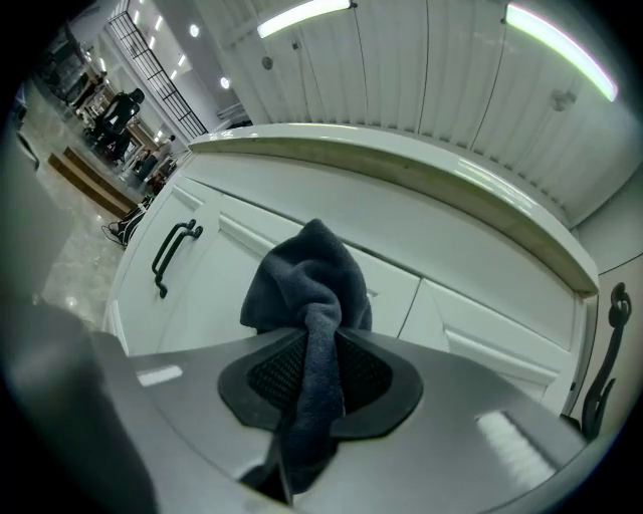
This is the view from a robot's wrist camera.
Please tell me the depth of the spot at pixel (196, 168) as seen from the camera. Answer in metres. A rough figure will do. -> Around 0.27 m.
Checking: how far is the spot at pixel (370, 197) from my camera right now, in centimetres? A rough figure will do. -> Around 15 cm.
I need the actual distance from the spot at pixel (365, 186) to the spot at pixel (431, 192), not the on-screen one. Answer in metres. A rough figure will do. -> Around 0.07 m.
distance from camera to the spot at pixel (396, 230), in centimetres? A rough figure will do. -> Around 14 cm.
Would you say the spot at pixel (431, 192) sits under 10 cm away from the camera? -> No.
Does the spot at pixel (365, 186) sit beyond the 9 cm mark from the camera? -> Yes.
